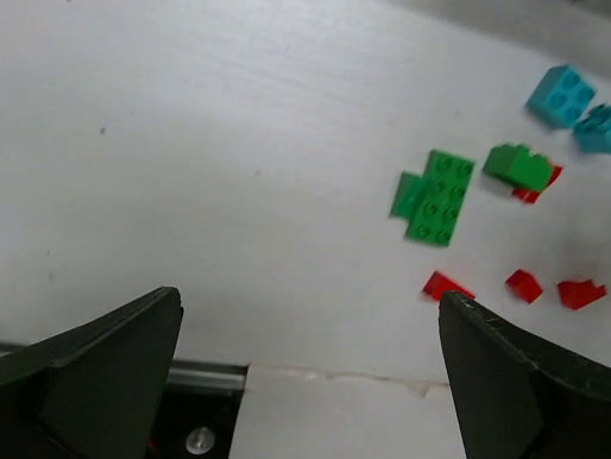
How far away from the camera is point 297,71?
0.294 metres

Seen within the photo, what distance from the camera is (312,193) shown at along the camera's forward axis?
312 mm

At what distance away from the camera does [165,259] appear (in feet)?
0.989

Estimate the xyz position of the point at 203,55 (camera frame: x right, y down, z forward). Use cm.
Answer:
(-6.0, -10.3, 28.2)

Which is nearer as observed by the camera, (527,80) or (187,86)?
(187,86)

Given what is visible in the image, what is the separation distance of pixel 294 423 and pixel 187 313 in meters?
0.117

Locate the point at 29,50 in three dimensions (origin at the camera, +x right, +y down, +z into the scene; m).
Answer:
(-0.152, -0.098, 0.264)

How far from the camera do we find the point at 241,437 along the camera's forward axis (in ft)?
1.096

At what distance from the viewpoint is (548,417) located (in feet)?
0.238

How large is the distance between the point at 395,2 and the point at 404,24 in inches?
0.56

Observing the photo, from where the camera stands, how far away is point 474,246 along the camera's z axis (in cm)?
34.5

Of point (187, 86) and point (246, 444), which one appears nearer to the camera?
point (187, 86)

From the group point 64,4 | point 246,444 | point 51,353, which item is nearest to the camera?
point 51,353

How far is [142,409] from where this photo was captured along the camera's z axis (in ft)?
0.396

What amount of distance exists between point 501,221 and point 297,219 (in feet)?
0.509

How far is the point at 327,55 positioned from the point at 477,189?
143 millimetres

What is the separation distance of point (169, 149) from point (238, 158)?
1.64 inches

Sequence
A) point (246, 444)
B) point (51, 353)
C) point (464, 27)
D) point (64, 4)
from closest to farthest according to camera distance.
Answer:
point (51, 353) < point (64, 4) < point (464, 27) < point (246, 444)

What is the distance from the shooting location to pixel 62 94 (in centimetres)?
27.1

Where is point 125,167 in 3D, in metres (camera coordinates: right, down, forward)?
(-0.108, -0.037, 0.285)

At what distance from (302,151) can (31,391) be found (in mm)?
244

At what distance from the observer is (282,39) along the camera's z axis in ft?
0.946
